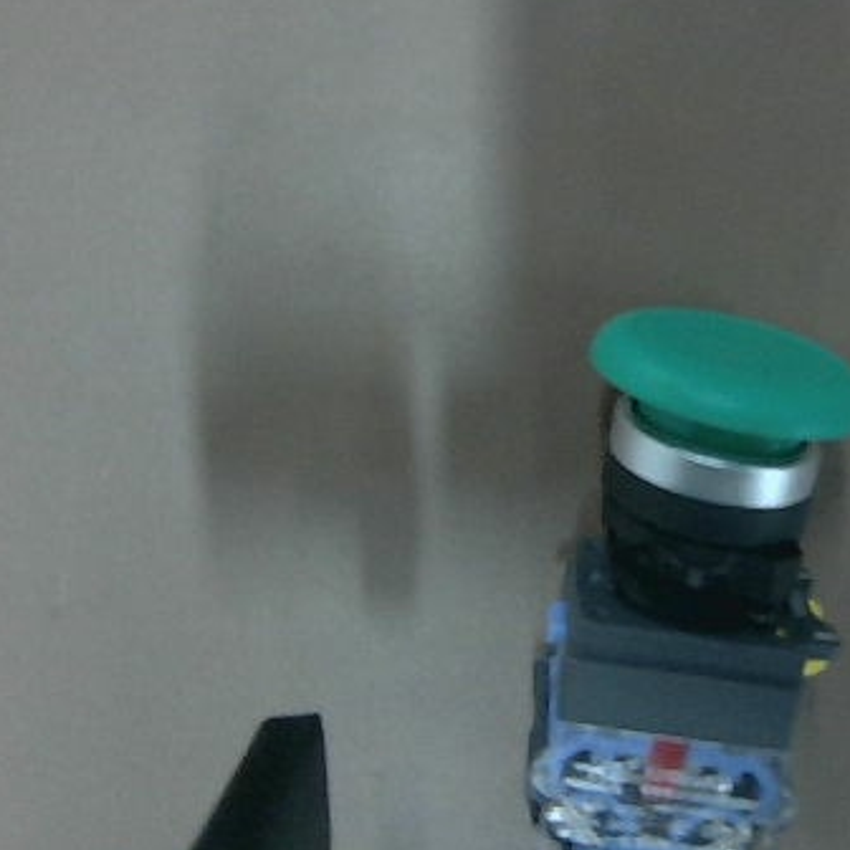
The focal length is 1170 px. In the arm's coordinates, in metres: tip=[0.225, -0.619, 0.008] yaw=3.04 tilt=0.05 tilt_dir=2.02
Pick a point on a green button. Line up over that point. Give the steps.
Green button: at (709, 578)
Where the gripper would land: (673, 727)
Error right in the image ≈ 0.005 m
Error up in the image ≈ 0.022 m
Image right, in the arm's axes = (cos(yaw), sin(yaw)) = (cos(3.04), sin(3.04)) = (-0.995, 0.101)
Image up, in the arm's axes = (-sin(yaw), cos(yaw)) = (-0.101, -0.995)
Move = error right * image right + error up * image up = 0.005 * (-0.995, 0.101) + 0.022 * (-0.101, -0.995) = (-0.007, -0.021) m
Goal = tip + move = (0.225, -0.619) + (-0.007, -0.021) = (0.218, -0.640) m
Distance to move = sqrt((-0.007)^2 + (-0.021)^2) = 0.022 m
Lined up to begin with (within 0.02 m)? 0.022 >= 0.02, so no
